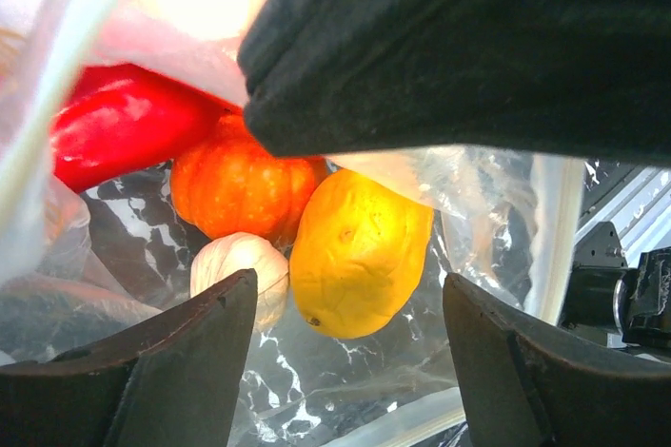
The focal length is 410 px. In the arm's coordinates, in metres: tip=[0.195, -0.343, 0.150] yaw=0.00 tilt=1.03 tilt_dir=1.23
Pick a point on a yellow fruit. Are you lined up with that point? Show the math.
Yellow fruit: at (357, 259)
Going straight down, the gripper lands at: (319, 277)
Error right in the picture ≈ 0.012 m
Error up in the picture ≈ 0.008 m
Picture right, in the arm's axes = (cos(yaw), sin(yaw)) = (cos(0.00), sin(0.00)) = (1.000, 0.000)
Picture up, in the arm's axes = (-sin(yaw), cos(yaw)) = (0.000, 1.000)
Move = error right × picture right + error up × picture up = 0.012 × (1.000, 0.000) + 0.008 × (0.000, 1.000) = (0.012, 0.008) m
New position = tip + move = (0.195, -0.343) + (0.012, 0.008) = (0.207, -0.335) m
Distance to move = √(0.012² + 0.008²) = 0.014 m
Lined up (within 0.02 m)? 0.014 < 0.02, so yes
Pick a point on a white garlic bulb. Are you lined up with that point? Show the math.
White garlic bulb: at (239, 251)
Going straight down, the gripper lands at: (319, 277)
Error right in the picture ≈ -0.027 m
Error up in the picture ≈ 0.011 m
Picture right, in the arm's axes = (cos(yaw), sin(yaw)) = (cos(0.00), sin(0.00)) = (1.000, 0.000)
Picture up, in the arm's axes = (-sin(yaw), cos(yaw)) = (0.000, 1.000)
Move = error right × picture right + error up × picture up = -0.027 × (1.000, 0.000) + 0.011 × (0.000, 1.000) = (-0.027, 0.011) m
New position = tip + move = (0.195, -0.343) + (-0.027, 0.011) = (0.168, -0.332) m
Distance to move = √((-0.027)² + 0.011²) = 0.029 m
Lined up (within 0.02 m)? 0.029 ≥ 0.02, so no
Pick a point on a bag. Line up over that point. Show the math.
Bag: at (354, 397)
Going straight down, the gripper lands at: (319, 277)
Error right in the picture ≈ 0.080 m
Error up in the picture ≈ -0.095 m
Picture right, in the arm's axes = (cos(yaw), sin(yaw)) = (cos(0.00), sin(0.00)) = (1.000, 0.000)
Picture up, in the arm's axes = (-sin(yaw), cos(yaw)) = (0.000, 1.000)
Move = error right × picture right + error up × picture up = 0.080 × (1.000, 0.000) + (-0.095) × (0.000, 1.000) = (0.080, -0.095) m
New position = tip + move = (0.195, -0.343) + (0.080, -0.095) = (0.275, -0.438) m
Distance to move = √(0.080² + (-0.095)²) = 0.124 m
Lined up before the move (within 0.02 m)? 0.124 ≥ 0.02, so no
